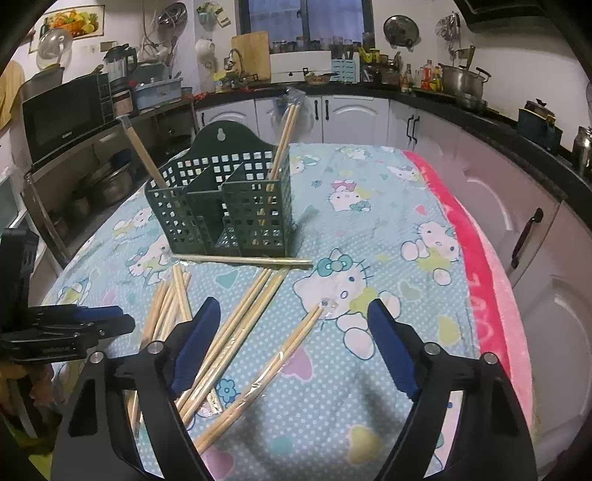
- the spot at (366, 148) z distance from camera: 59.4cm
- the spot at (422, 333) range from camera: 18.5cm
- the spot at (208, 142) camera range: 26.1cm
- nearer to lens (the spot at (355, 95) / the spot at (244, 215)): the spot at (244, 215)
